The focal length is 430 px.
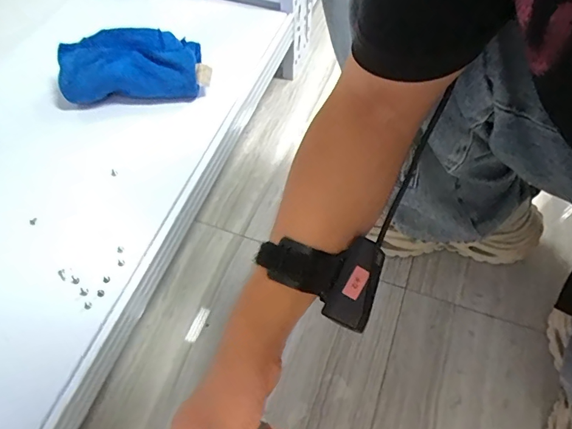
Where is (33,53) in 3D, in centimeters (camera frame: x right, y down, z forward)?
(-44.8, -28.4, 77.0)

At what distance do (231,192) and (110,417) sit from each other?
362mm

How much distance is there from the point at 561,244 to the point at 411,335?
0.281 metres

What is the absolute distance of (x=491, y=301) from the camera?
1.968ft

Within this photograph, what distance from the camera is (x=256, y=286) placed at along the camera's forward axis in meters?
0.343

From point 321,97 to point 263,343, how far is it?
61.1cm

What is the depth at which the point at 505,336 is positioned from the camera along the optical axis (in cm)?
57.1

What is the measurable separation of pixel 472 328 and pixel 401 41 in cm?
43.0

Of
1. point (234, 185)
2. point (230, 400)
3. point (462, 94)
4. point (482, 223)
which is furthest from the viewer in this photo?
point (234, 185)

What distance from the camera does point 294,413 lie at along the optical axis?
0.524 metres

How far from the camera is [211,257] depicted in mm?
644

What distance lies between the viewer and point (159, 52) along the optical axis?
1.907 ft

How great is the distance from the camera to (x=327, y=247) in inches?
13.35

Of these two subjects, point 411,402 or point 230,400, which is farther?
point 411,402

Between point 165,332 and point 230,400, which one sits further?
point 165,332

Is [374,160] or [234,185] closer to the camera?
[374,160]

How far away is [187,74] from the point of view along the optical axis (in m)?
0.596

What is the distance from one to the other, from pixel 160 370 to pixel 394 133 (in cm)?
42.7

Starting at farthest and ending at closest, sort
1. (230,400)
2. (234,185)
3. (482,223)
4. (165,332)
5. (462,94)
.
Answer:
(234,185)
(165,332)
(482,223)
(462,94)
(230,400)

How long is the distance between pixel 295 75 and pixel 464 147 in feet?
1.638

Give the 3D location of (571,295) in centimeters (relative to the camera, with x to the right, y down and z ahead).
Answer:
(31.5, 8.9, 46.9)

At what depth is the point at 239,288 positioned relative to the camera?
0.631m

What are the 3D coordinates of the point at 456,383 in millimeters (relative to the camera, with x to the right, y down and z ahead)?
(216, 214, 537)
